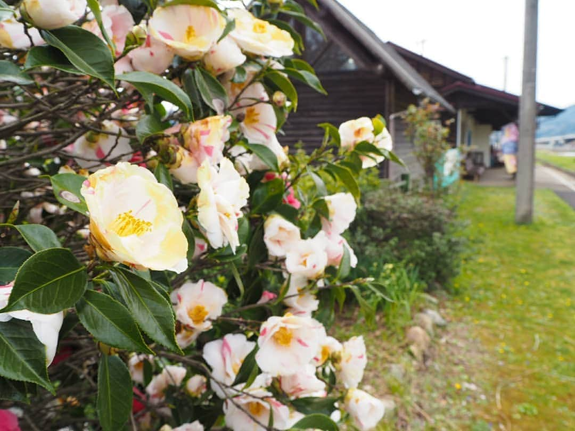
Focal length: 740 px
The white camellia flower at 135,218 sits 0.539 metres from the camera.
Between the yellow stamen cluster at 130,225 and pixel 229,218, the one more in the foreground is the yellow stamen cluster at 130,225.
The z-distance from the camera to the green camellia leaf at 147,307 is 0.549 metres.
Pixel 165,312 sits 0.547 metres from the camera.
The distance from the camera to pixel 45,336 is 0.528 metres.
